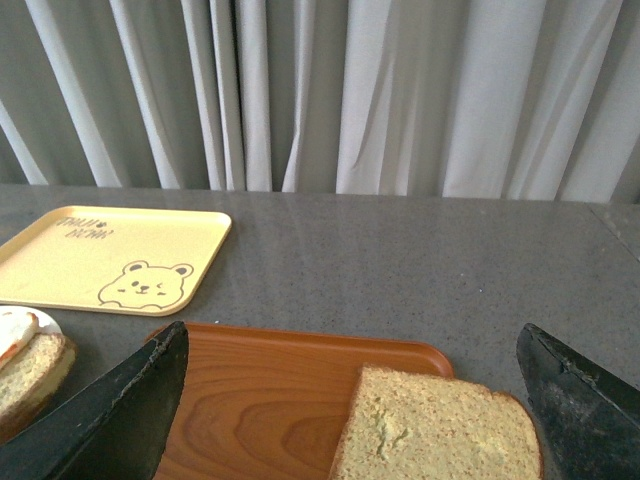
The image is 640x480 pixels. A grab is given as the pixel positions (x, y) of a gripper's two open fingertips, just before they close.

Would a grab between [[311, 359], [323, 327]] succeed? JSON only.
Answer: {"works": true}

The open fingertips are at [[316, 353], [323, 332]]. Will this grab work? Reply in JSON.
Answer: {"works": true}

